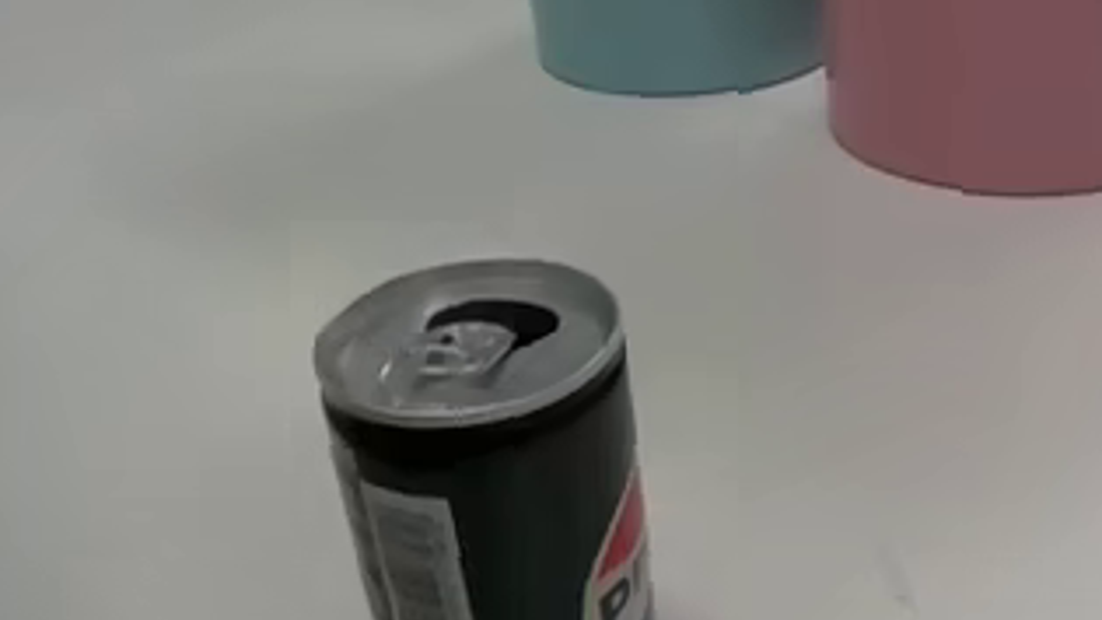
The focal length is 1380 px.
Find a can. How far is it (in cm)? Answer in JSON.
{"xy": [495, 562], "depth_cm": 22.7}
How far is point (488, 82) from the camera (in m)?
0.64
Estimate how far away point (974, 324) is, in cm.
42.6
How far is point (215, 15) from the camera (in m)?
0.77
